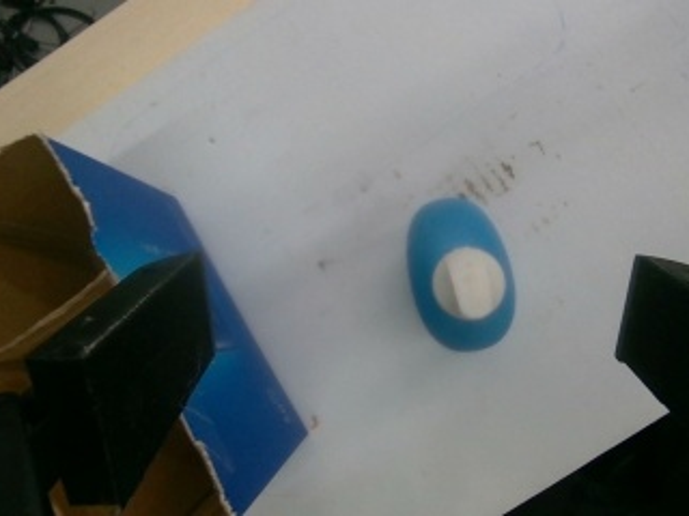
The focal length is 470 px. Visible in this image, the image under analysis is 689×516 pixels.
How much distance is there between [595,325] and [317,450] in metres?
0.256

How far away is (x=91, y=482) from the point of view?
0.224 feet

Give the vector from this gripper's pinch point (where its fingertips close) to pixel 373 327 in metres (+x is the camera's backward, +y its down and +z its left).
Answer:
(-0.289, 0.053, -0.010)

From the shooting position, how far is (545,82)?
0.396 metres

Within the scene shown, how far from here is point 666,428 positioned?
0.371 metres

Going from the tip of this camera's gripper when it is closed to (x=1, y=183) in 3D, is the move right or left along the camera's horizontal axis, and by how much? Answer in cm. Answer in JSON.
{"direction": "left", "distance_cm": 22.9}

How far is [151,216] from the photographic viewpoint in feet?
1.180

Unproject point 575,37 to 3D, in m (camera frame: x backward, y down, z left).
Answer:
(-0.395, -0.193, -0.202)

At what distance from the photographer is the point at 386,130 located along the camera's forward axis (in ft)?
1.357

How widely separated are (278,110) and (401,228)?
15.6cm

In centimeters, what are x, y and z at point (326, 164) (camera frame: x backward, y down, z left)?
(-41.9, -8.3, 1.6)

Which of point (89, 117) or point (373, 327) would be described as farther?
point (89, 117)

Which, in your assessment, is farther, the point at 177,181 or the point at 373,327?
the point at 177,181

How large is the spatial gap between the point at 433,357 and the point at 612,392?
0.148 m

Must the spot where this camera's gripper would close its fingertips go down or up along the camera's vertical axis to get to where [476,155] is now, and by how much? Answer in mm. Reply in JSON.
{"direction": "up", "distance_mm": 96}

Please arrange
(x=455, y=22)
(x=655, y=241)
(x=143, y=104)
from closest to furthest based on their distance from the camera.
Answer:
(x=655, y=241), (x=455, y=22), (x=143, y=104)

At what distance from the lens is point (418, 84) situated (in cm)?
41.3

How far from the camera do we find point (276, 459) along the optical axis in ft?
1.060

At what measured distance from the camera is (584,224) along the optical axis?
383 mm

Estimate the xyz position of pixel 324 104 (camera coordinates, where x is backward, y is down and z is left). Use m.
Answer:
(-0.424, -0.139, 0.018)

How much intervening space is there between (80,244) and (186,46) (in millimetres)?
211

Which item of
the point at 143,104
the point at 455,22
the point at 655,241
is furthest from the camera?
the point at 143,104

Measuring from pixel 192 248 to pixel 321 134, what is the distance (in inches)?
5.93

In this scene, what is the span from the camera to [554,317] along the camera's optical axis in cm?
38.1

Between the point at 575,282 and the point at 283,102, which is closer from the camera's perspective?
the point at 575,282

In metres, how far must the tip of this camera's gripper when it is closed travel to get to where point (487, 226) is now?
0.143

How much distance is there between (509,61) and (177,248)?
0.322 metres
